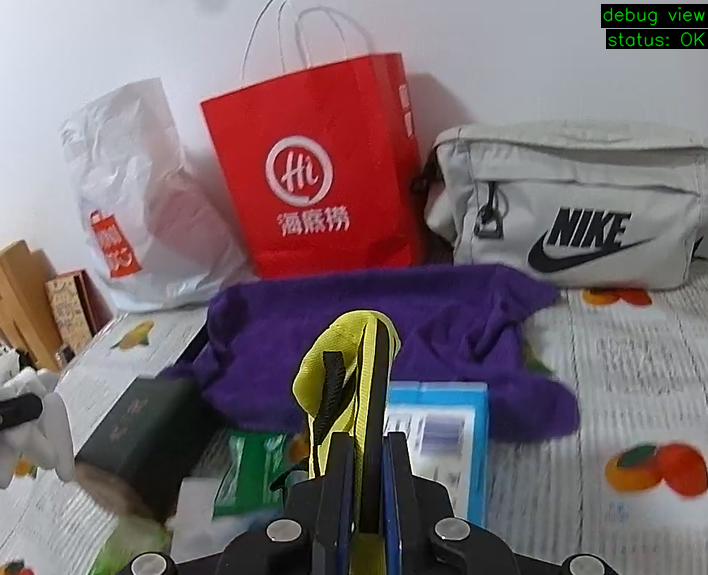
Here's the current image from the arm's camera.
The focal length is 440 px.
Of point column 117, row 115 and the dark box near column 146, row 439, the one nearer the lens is the dark box near column 146, row 439.
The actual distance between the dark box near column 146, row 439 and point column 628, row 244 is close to 19 inches.
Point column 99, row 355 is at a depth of 22 inches.
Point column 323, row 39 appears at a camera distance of 21 inches.
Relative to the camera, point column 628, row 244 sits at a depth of 16 inches.
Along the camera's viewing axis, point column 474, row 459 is 9 inches out.
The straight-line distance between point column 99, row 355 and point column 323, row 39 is 22 inches.
